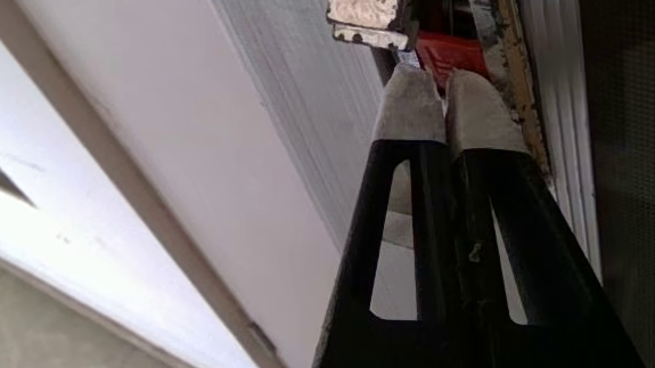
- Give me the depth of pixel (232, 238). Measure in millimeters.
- Its depth is about 940 mm.
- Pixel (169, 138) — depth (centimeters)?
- Approximately 79.4 cm.
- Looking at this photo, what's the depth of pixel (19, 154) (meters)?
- About 0.999 m.
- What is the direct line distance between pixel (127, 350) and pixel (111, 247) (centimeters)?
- It comes to 81.3 cm.
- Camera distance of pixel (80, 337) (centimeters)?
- 199.1 cm, roughly.
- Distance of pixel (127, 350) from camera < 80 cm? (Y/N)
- N.
